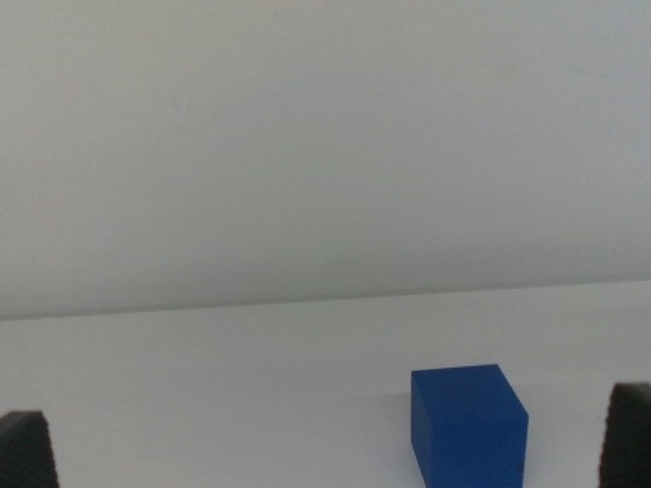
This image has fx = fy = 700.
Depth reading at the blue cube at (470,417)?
~355 millimeters
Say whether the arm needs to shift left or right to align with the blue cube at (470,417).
right
